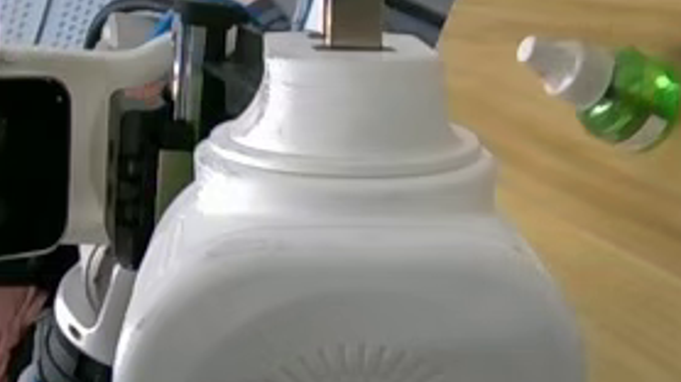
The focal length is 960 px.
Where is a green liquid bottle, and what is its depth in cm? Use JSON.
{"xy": [628, 96], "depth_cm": 43.5}
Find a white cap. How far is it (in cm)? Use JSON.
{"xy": [571, 67], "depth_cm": 42.8}
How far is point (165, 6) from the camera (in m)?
0.235
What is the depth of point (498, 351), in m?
0.106
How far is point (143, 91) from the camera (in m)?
0.216
